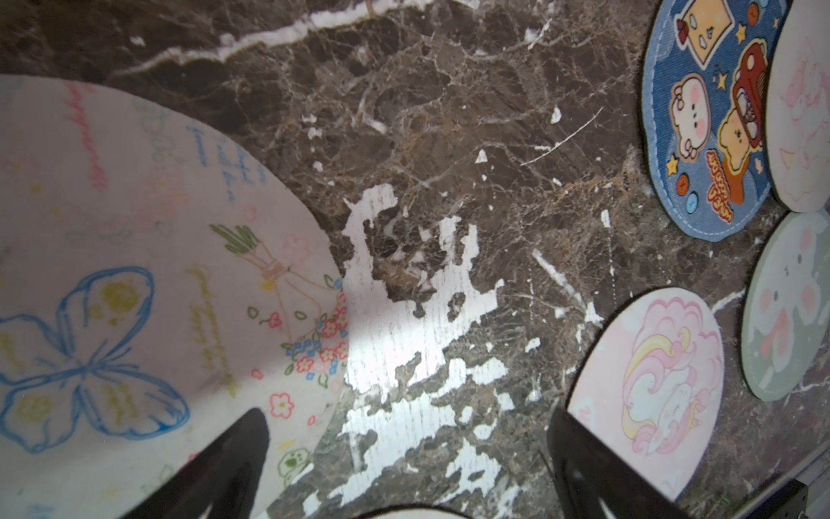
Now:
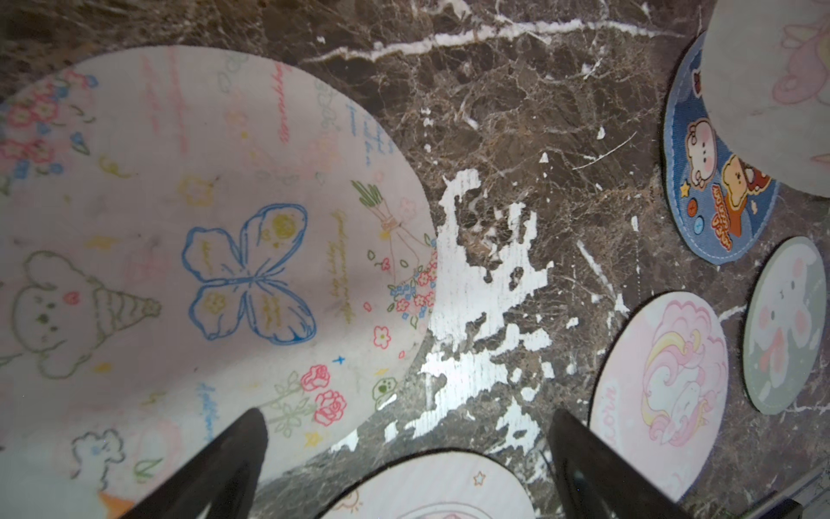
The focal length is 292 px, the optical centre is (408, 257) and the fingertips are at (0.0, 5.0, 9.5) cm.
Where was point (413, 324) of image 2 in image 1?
[322, 383]
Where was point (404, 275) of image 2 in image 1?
[302, 328]
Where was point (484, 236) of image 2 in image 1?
[409, 264]
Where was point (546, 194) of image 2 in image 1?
[487, 201]
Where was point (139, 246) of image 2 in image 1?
out of view
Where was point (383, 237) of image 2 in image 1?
[267, 288]
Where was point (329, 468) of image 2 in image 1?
out of view
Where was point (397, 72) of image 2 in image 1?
[260, 71]
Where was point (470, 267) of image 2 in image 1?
[394, 303]
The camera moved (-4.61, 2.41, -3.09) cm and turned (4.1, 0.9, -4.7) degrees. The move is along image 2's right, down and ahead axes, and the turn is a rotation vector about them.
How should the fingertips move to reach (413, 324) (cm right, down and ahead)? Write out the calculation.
Same point in image 1: (322, 383)
Lens distortion: small
Corrected for the turn = (322, 383) rotated by (-4.1, -0.9, 4.7) degrees = (303, 401)
Shift in x = 303 − 413 = -110 px
Pixels from centre = 303 − 408 = -105 px
Depth = (focal length × move right − pixels from centre × move ahead) / shift = (292 × (-4.61) − (-105) × (-3.09)) / (-110) = (-1346.12 − 324.45) / (-110) = -1670.57 / (-110) = 15.2 cm
Right of the camera ≈ 0.2 cm
Down from the camera ≈ 3.3 cm
Offset = (right, down, depth) − fingertips = (0.2, 3.3, 15.2) − (0.0, 5.0, 9.5) = (0.2, -1.7, 5.7) cm
Between the fingers? no
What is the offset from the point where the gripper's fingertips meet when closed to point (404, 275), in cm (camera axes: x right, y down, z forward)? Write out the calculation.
Same point in image 1: (302, 328)
Lens distortion: small
Corrected for the turn = (302, 328) rotated by (-4.1, -0.9, 4.7) degrees = (288, 342)
Shift in x = 288 − 404 = -116 px
Pixels from centre = 288 − 408 = -120 px
Depth = (focal length × move right − pixels from centre × move ahead) / shift = (292 × (-4.61) − (-120) × (-3.09)) / (-116) = (-1346.12 − 370.8) / (-116) = -1716.92 / (-116) = 14.8 cm
Right of the camera = (x − centre x) × depth / focal length = (404 − 408) × 14.8 / 292 = -0.2 cm
Down from the camera = (y − centre y) × depth / focal length = (275 − 257) × 14.8 / 292 = 0.9 cm
Offset = (right, down, depth) − fingertips = (-0.2, 0.9, 14.8) − (0.0, 5.0, 9.5) = (-0.2, -4.1, 5.3) cm
Between the fingers? no
